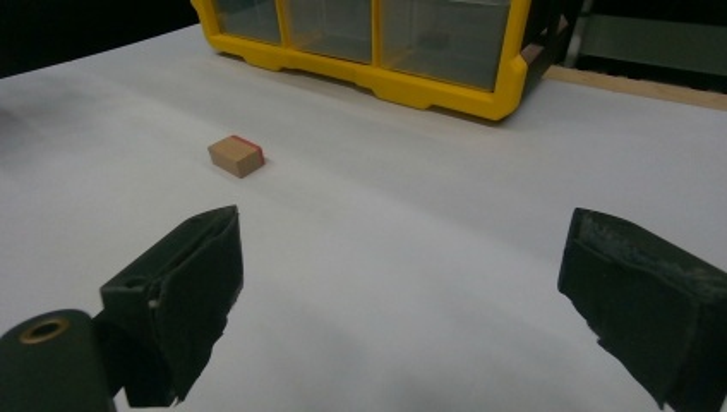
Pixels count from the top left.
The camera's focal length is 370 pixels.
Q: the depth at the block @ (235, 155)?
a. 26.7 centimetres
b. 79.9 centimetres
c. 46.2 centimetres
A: a
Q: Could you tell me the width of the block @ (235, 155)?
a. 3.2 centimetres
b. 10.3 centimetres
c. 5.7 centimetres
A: a
